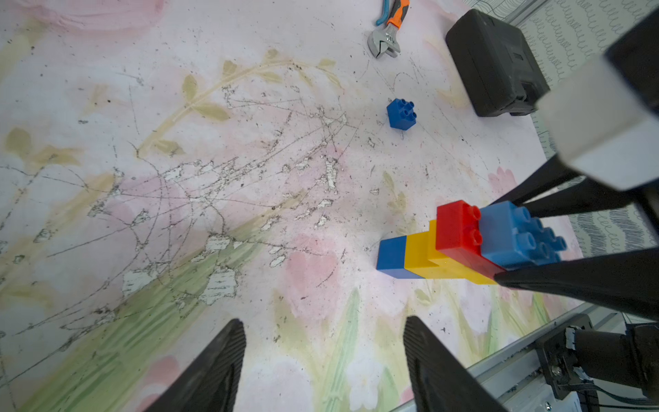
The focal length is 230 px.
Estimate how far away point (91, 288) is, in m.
0.15
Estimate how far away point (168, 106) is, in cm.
19.6
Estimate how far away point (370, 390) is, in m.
0.21
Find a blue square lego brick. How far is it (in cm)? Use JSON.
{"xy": [518, 245], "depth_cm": 13.5}
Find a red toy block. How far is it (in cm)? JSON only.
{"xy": [458, 241], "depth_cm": 14.6}
